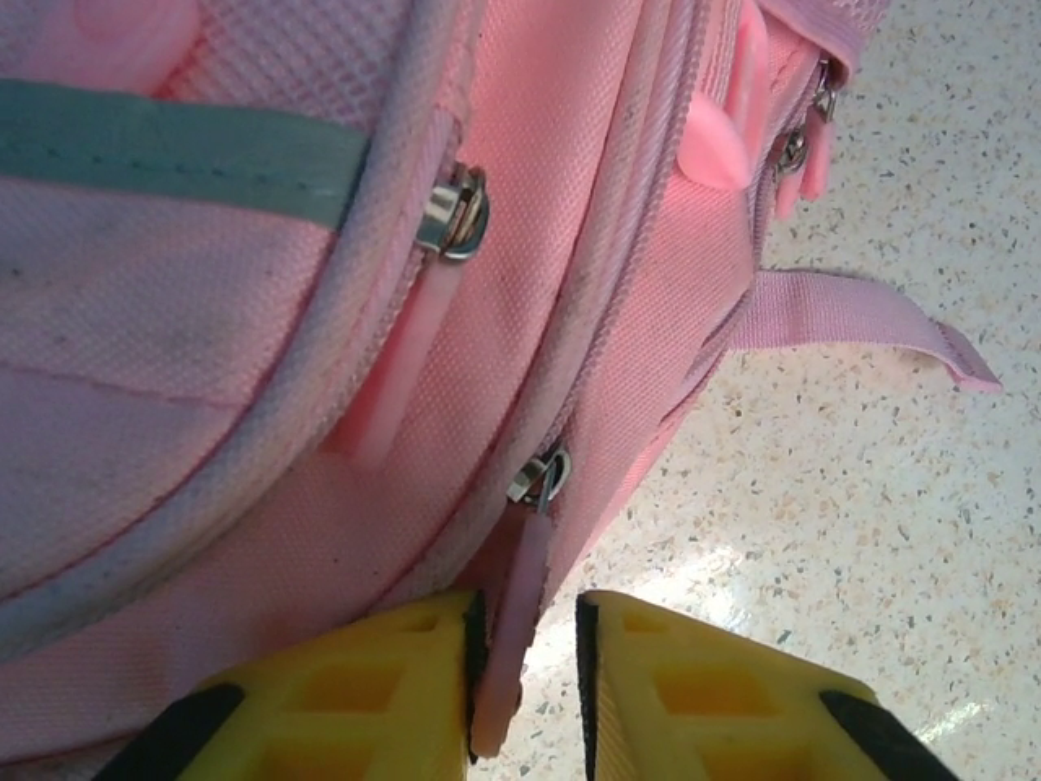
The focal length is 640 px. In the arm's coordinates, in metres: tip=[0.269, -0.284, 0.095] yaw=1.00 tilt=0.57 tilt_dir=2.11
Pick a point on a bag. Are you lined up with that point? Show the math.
Bag: at (334, 373)
Spot straight below the gripper: (529, 622)
Gap right in the picture ≈ -0.027 m
Gap up in the picture ≈ 0.035 m
Picture right, in the arm's axes = (cos(yaw), sin(yaw)) = (cos(1.00), sin(1.00)) = (0.540, 0.841)
Picture up, in the arm's axes = (-sin(yaw), cos(yaw)) = (-0.841, 0.540)
Move = gap right · picture right + gap up · picture up = -0.027 · (0.540, 0.841) + 0.035 · (-0.841, 0.540) = (-0.044, -0.004) m
Goal = tip + move = (0.269, -0.284) + (-0.044, -0.004) = (0.225, -0.288) m
Distance to move = √((-0.044)² + (-0.004)²) = 0.044 m
Lined up (within 0.02 m)? 0.044 ≥ 0.02, so no
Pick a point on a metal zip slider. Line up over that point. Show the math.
Metal zip slider: at (452, 226)
Spot straight below the gripper: (529, 622)
Gap right in the picture ≈ -0.015 m
Gap up in the picture ≈ 0.051 m
Picture right, in the arm's axes = (cos(yaw), sin(yaw)) = (cos(1.00), sin(1.00)) = (0.540, 0.841)
Picture up, in the arm's axes = (-sin(yaw), cos(yaw)) = (-0.841, 0.540)
Move = gap right · picture right + gap up · picture up = -0.015 · (0.540, 0.841) + 0.051 · (-0.841, 0.540) = (-0.051, 0.015) m
Goal = tip + move = (0.269, -0.284) + (-0.051, 0.015) = (0.218, -0.269) m
Distance to move = √((-0.051)² + 0.015²) = 0.053 m
Lined up to begin with (within 0.02 m)? 0.053 ≥ 0.02, so no
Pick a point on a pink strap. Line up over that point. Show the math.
Pink strap: at (801, 308)
Spot straight below the gripper: (529, 622)
Gap right in the picture ≈ 0.106 m
Gap up in the picture ≈ 0.062 m
Picture right, in the arm's axes = (cos(yaw), sin(yaw)) = (cos(1.00), sin(1.00)) = (0.540, 0.841)
Picture up, in the arm's axes = (-sin(yaw), cos(yaw)) = (-0.841, 0.540)
Move = gap right · picture right + gap up · picture up = 0.106 · (0.540, 0.841) + 0.062 · (-0.841, 0.540) = (0.005, 0.123) m
Goal = tip + move = (0.269, -0.284) + (0.005, 0.123) = (0.274, -0.161) m
Distance to move = √(0.005² + 0.123²) = 0.123 m
Lined up to begin with (within 0.02 m)? 0.123 ≥ 0.02, so no
